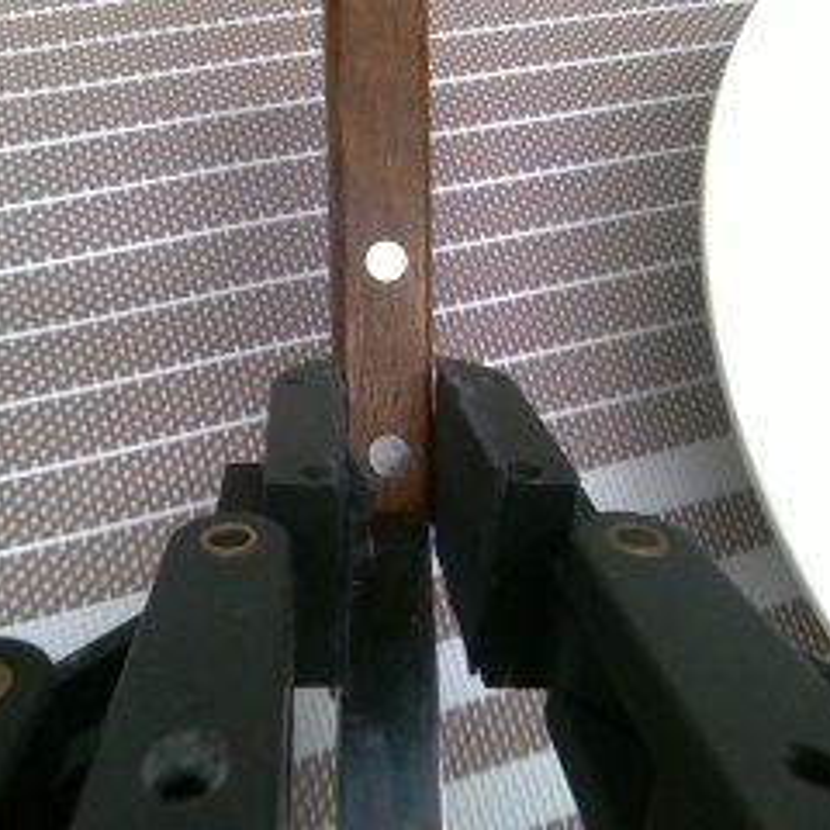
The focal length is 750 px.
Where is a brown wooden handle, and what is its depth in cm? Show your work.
Pixel: (385, 299)
Opposite edges: (329, 260), (430, 258)
Span in pixels = sqrt((430 - 329)^2 + (260 - 258)^2) = 101 px
True span ≈ 1.4 cm
Depth = focal length * true span / span in pixels = 750 * 1.4 / 101 = 10.4 cm
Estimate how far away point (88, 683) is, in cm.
6.3
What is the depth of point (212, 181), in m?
0.151
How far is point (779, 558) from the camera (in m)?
0.144
